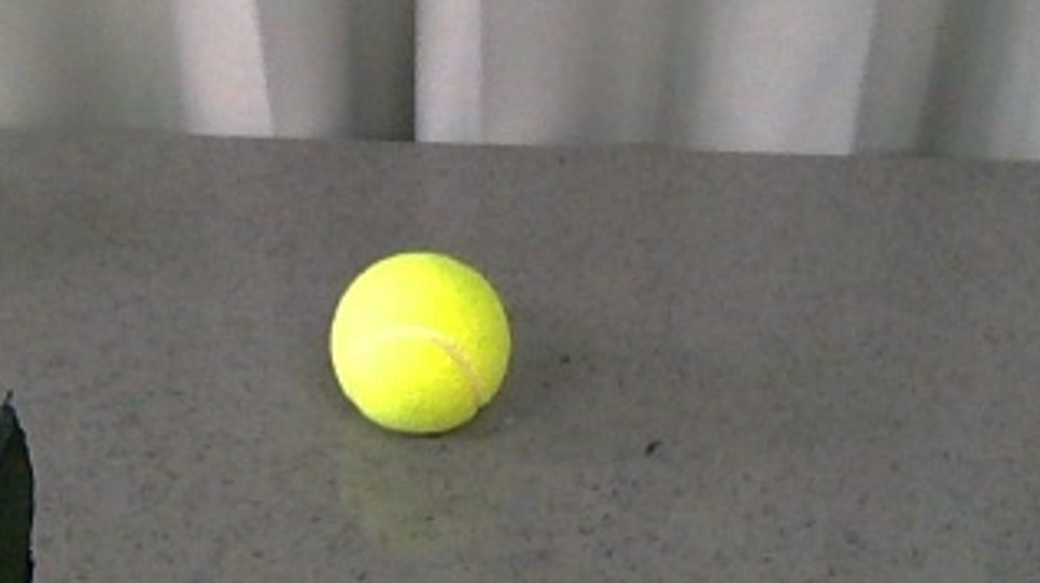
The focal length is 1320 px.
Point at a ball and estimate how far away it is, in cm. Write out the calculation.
Location: (422, 340)
Opposite edges: (356, 279), (481, 404)
Apparent span = √((481 − 356)² + (404 − 279)²) = 177 px
Real span ≈ 6.6 cm
Distance = focal length × real span ÷ apparent span = 1320 × 6.6 ÷ 177 = 49.2 cm
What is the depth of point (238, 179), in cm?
67.3
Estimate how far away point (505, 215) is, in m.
0.645
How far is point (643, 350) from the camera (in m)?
0.556
